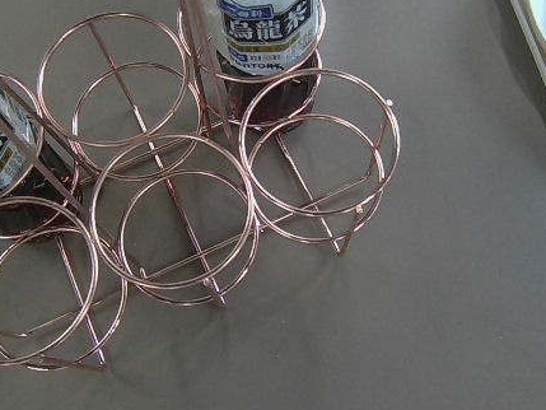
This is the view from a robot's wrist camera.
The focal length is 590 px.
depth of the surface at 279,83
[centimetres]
33.6
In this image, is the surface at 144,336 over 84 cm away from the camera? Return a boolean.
false
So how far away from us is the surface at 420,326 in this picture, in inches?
15.8
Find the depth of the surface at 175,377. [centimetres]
39.3
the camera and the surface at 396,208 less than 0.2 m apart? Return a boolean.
false
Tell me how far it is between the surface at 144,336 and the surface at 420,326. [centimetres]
18.7
